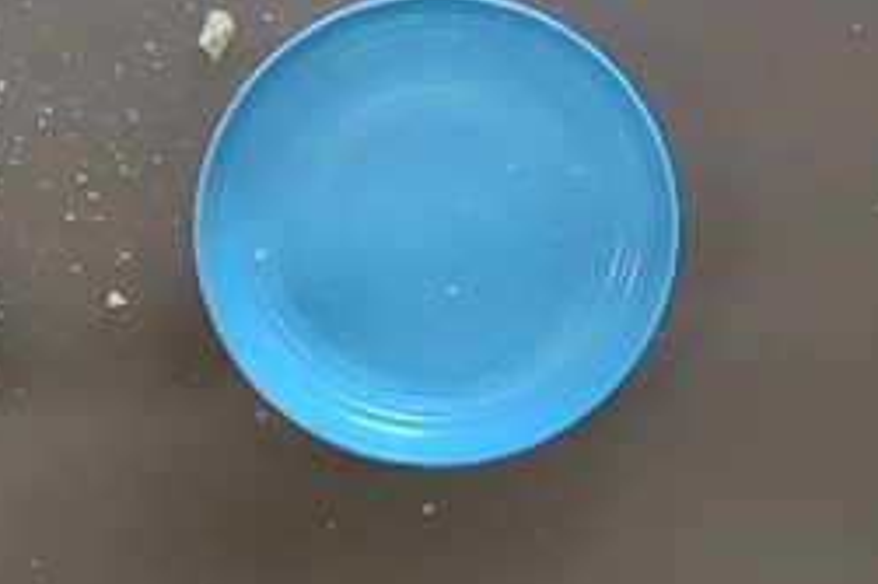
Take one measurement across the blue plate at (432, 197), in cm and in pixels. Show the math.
Real size ~ 19.7 cm
Edges: (197, 227), (676, 227)
Apparent size = 676 - 197 = 479 px
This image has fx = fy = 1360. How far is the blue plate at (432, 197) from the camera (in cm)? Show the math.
Depth = focal length * real size / apparent size = 1360 * 19.7 / 479 = 55.9 cm
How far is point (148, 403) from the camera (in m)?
0.59
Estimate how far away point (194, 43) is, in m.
0.56
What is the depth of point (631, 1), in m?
0.56
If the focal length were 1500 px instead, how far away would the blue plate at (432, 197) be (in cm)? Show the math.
Depth = focal length * real size / apparent size = 1500 * 19.7 / 479 = 61.7 cm
